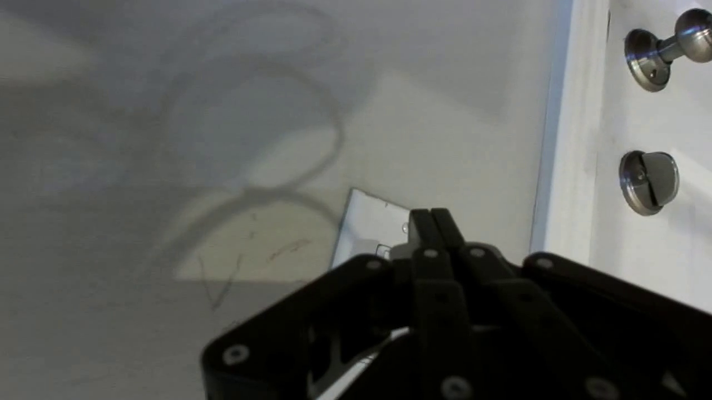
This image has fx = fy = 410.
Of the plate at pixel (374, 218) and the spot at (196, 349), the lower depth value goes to the spot at (196, 349).
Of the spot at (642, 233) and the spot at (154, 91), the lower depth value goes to the spot at (154, 91).
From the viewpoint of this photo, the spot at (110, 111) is 7.9 inches away.
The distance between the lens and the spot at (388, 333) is 5.0 inches.
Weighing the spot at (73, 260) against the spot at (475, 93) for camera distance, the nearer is the spot at (73, 260).
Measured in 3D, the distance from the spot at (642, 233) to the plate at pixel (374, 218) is 12.0 inches.
